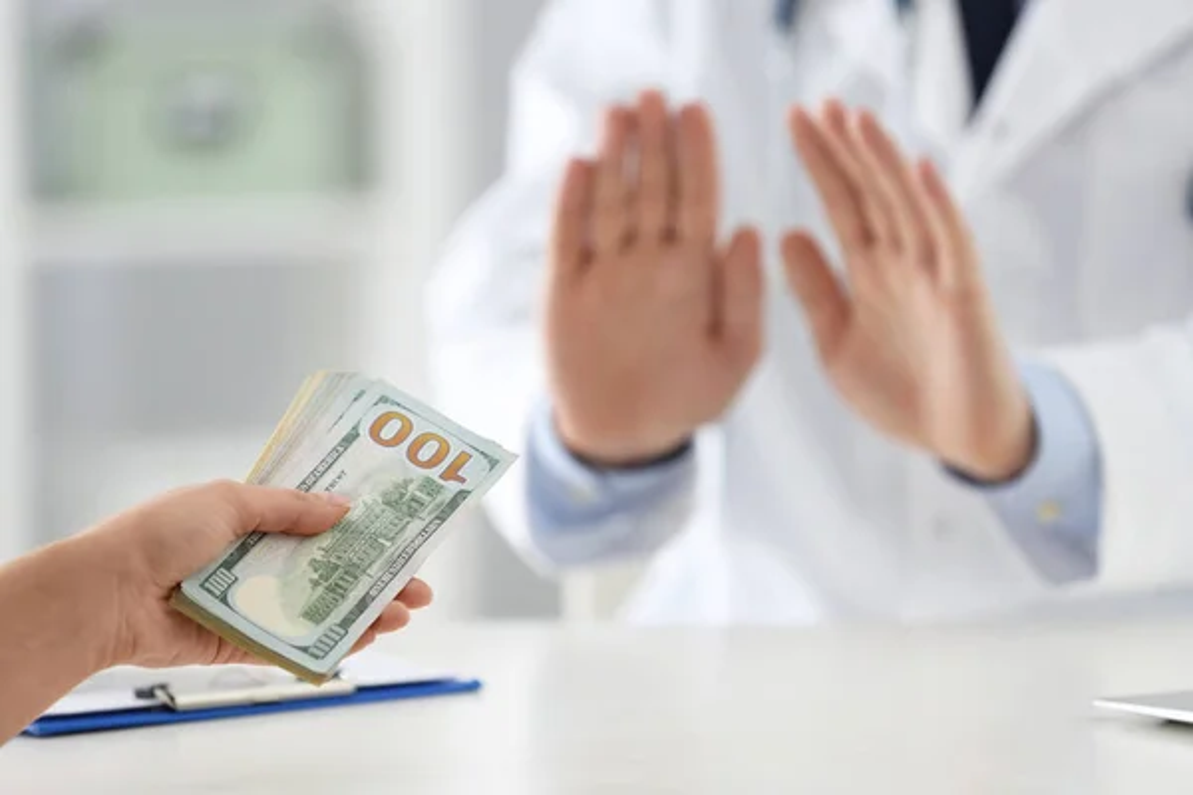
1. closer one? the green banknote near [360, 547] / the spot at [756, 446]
the green banknote near [360, 547]
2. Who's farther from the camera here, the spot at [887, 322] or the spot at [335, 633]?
the spot at [887, 322]
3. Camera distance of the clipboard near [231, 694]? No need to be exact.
137 centimeters
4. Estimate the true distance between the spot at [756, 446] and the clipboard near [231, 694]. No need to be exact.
71 centimeters
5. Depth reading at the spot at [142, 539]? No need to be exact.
121 centimeters
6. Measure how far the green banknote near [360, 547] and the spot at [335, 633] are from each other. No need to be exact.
4 centimeters
